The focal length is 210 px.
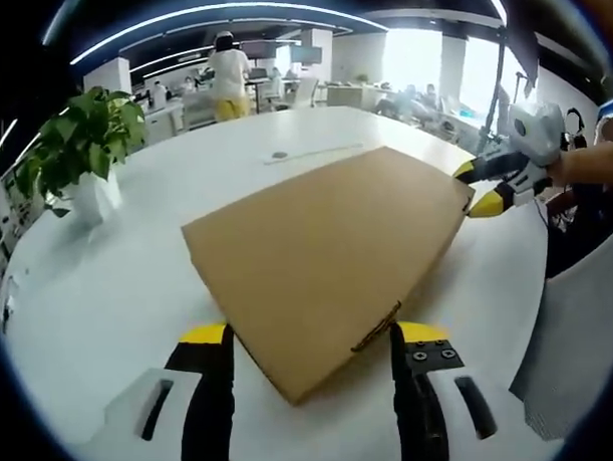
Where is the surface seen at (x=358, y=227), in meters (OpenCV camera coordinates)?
(0.037, -0.002, 0.149)

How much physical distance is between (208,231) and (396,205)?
153mm

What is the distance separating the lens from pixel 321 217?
0.156m

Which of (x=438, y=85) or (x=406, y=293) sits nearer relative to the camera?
(x=406, y=293)

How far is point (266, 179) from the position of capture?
39.8 cm

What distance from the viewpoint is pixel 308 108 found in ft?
3.245

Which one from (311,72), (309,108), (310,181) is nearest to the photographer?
(310,181)

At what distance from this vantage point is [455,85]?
281.2 centimetres

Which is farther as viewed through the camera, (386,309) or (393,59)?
(393,59)

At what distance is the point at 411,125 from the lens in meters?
3.265

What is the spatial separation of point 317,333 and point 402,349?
0.134 ft

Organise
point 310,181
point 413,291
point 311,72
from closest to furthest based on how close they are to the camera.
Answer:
point 413,291
point 310,181
point 311,72

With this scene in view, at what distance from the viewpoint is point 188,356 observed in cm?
7.0

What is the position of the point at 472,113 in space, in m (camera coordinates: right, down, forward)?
(3.205, -2.298, 2.707)

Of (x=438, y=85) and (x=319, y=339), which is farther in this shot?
(x=438, y=85)

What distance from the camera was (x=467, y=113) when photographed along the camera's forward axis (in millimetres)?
2734

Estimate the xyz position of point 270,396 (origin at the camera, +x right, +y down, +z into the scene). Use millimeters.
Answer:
(-32, 139, 136)

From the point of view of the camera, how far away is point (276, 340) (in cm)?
9.0

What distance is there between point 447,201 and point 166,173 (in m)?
0.602

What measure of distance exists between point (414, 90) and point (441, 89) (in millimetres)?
920

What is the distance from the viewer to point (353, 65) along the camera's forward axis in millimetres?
4263

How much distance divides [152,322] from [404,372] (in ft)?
0.806
